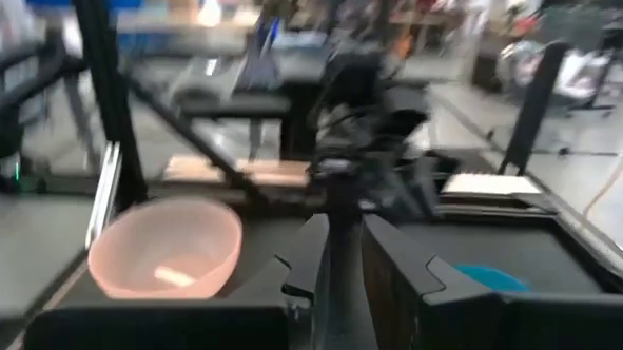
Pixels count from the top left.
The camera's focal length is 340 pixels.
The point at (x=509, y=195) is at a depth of 72.6 centimetres.
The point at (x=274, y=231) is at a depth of 59.7 centimetres.
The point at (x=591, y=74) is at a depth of 297.9 centimetres.
